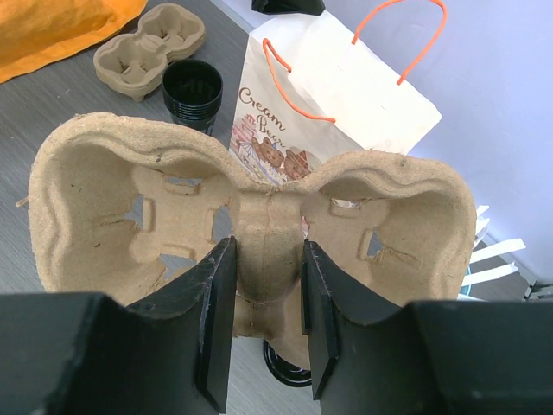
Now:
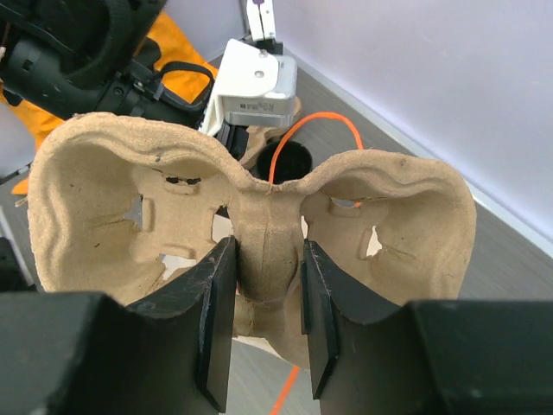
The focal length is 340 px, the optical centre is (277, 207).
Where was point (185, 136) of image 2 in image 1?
moved
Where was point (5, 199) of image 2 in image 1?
out of view
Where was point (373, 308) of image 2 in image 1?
on the gripper
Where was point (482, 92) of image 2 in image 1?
[375, 32]
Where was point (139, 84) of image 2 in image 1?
out of view
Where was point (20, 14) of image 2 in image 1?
moved
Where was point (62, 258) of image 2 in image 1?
moved
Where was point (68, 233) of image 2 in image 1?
moved
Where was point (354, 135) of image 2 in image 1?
hidden
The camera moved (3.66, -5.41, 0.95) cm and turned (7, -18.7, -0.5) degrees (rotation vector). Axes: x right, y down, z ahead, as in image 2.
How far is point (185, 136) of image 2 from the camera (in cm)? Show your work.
In image 1: it moved, so can't triangulate
Estimated depth ~ 13.5 cm
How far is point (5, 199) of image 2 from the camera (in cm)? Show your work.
In image 1: out of view, so can't triangulate
Estimated depth ~ 69.6 cm
